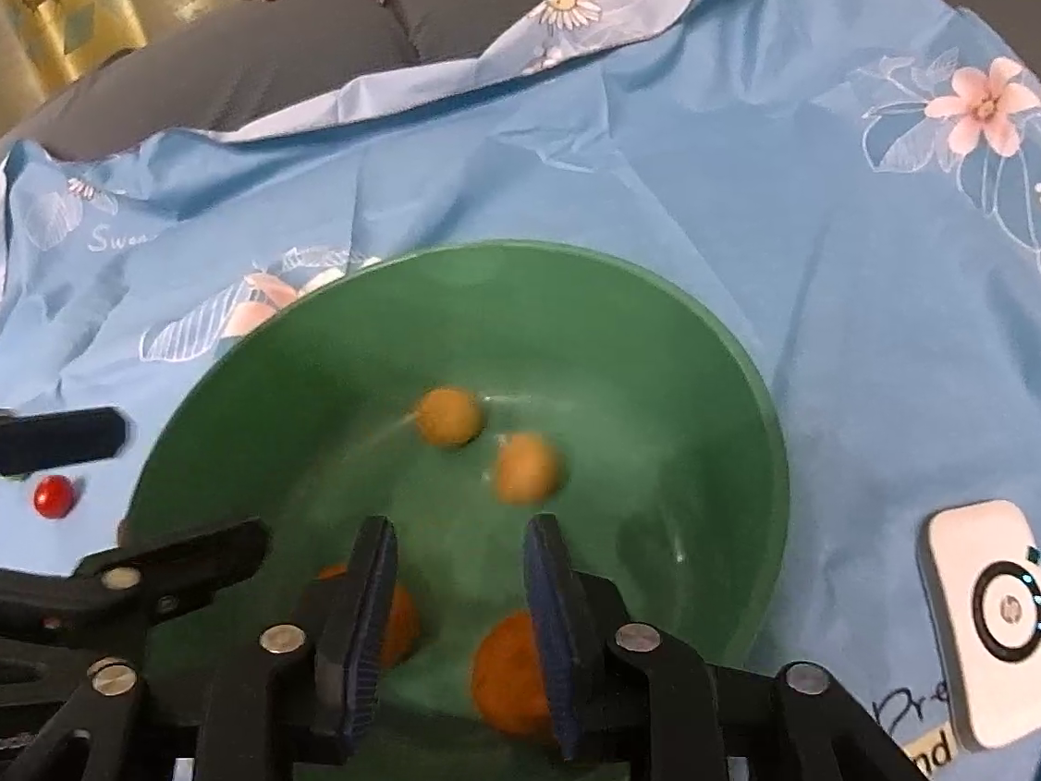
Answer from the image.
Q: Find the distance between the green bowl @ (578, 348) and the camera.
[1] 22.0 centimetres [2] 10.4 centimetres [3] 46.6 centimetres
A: 1
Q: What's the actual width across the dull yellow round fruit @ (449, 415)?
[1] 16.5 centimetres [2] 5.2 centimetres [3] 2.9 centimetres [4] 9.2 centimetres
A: 3
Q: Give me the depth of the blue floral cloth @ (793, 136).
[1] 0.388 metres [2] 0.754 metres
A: 1
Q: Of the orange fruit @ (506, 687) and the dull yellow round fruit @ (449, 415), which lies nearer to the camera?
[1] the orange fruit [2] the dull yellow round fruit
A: 1
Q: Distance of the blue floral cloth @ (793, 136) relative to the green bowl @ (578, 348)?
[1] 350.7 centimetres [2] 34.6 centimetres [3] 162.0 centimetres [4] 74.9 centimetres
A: 2
